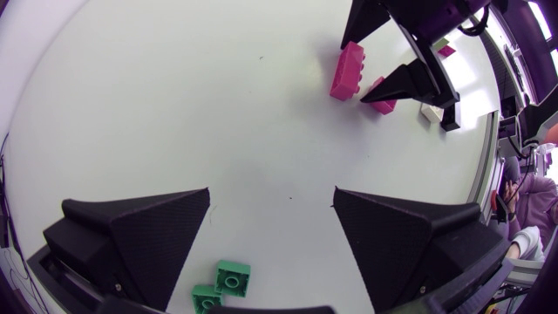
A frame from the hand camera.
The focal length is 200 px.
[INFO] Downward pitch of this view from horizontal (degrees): 82 deg
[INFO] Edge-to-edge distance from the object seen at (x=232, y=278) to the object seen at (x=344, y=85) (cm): 19.3 cm
